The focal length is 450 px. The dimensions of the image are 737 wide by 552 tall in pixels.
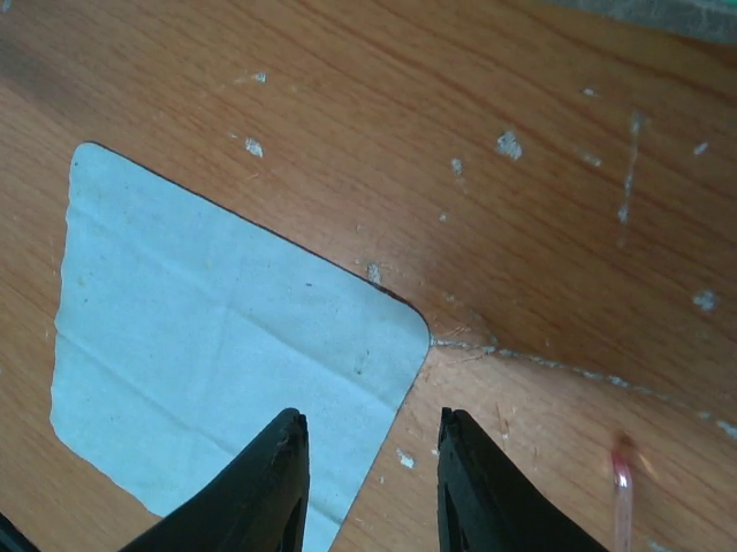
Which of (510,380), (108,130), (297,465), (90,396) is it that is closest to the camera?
(297,465)

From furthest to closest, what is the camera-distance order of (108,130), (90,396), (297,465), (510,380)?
1. (90,396)
2. (108,130)
3. (510,380)
4. (297,465)

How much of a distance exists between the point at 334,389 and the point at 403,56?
0.302ft

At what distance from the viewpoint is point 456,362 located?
4.64 inches

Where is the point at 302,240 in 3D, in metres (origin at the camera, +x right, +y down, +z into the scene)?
(-0.018, -0.009, 0.126)

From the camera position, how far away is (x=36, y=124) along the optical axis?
0.154 metres

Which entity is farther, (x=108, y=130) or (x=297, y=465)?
(x=108, y=130)

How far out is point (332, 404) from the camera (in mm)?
137

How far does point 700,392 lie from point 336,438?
9.6 centimetres

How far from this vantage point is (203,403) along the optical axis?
0.520 feet

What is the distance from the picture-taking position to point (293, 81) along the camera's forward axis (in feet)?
0.376

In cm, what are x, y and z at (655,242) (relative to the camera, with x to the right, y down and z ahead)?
(6.0, -0.7, 9.3)

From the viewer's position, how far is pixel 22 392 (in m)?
0.203

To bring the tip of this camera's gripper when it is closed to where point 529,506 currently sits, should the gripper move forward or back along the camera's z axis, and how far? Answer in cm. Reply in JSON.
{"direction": "back", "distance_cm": 3.8}

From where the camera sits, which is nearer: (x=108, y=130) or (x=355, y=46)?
(x=355, y=46)

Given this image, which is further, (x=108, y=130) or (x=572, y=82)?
(x=108, y=130)

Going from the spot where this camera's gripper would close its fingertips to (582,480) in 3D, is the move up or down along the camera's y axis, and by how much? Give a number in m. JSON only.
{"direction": "down", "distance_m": 0.020}

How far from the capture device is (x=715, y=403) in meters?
0.097

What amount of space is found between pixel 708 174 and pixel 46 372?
238 millimetres

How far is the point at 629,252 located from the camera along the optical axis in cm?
9.6

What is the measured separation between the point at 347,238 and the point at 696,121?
7.9 centimetres

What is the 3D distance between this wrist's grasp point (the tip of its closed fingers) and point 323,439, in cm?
5.3

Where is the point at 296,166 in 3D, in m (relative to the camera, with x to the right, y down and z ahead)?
(-0.019, -0.029, 0.121)

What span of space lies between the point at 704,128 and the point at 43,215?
202 millimetres

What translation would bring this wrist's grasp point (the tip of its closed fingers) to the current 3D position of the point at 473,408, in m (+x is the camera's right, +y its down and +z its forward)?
(0.027, 0.003, 0.024)

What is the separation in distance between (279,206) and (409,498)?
9.5 cm

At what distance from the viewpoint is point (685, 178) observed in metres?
0.089
